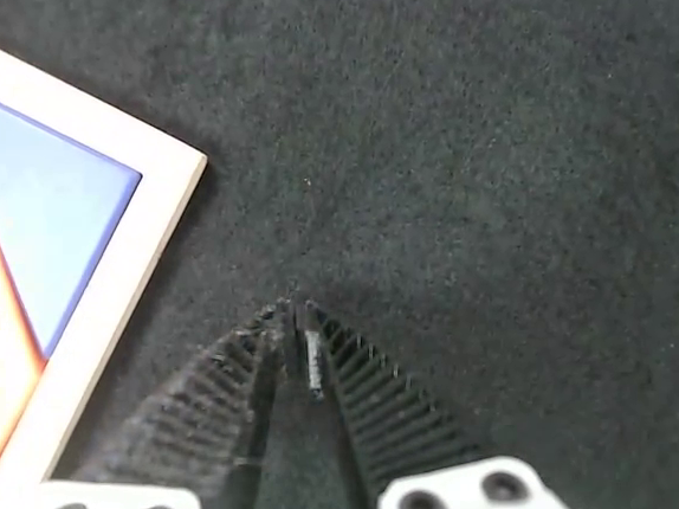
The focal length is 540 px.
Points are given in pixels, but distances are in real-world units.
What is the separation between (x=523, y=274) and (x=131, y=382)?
10.2 centimetres

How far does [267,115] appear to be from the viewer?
0.427 feet

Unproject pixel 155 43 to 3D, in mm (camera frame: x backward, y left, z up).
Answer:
(-127, 43, 50)

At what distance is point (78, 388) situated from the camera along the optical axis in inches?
5.09

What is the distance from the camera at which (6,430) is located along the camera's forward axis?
12.9cm

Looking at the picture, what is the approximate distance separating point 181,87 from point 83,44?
0.079 ft

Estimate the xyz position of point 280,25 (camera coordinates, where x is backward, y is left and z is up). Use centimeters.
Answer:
(-12.8, 1.4, 5.5)

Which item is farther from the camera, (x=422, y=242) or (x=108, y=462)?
(x=422, y=242)

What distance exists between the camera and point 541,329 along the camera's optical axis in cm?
14.0

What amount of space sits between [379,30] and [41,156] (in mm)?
84

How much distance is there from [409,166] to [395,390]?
0.058 meters

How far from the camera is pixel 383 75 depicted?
0.131 metres

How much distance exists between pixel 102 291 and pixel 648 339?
139mm

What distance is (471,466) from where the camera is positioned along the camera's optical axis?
82mm

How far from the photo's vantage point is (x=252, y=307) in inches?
5.28

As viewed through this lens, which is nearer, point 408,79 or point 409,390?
point 409,390

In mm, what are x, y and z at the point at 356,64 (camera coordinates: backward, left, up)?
(-130, -4, 46)

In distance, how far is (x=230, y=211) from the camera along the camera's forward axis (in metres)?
0.132

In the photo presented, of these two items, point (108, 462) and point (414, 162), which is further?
point (414, 162)

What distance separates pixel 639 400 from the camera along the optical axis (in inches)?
5.66
